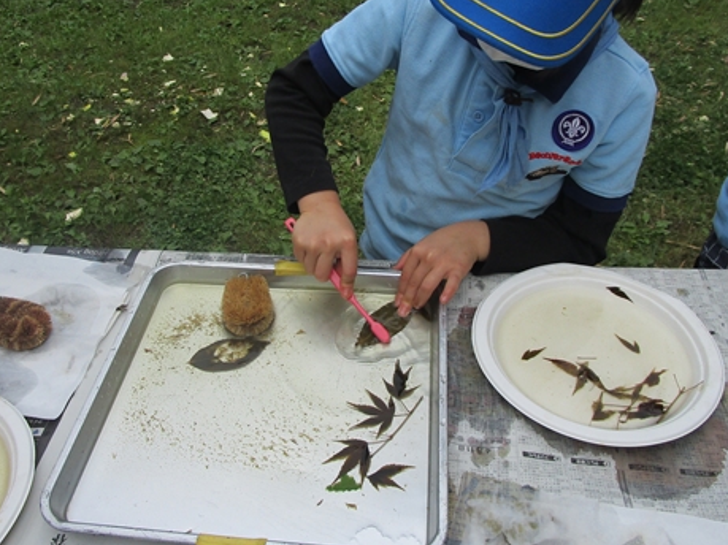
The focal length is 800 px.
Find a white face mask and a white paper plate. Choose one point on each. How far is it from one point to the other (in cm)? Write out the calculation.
White face mask: at (505, 57), depth ≈ 72.3 cm
White paper plate: at (595, 344), depth ≈ 78.6 cm
Difference across the image ≈ 28.9 cm
Depth difference = 78.6 - 72.3 = 6.3 cm
Distance = √(difference across the image² + depth difference²) = √(28.9² + 6.3²) = 29.6 cm
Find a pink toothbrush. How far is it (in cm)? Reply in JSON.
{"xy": [352, 298], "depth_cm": 81.4}
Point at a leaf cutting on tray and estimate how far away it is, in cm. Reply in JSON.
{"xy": [383, 425], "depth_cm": 73.3}
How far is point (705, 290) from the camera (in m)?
0.841
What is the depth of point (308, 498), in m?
0.679
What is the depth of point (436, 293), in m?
0.814
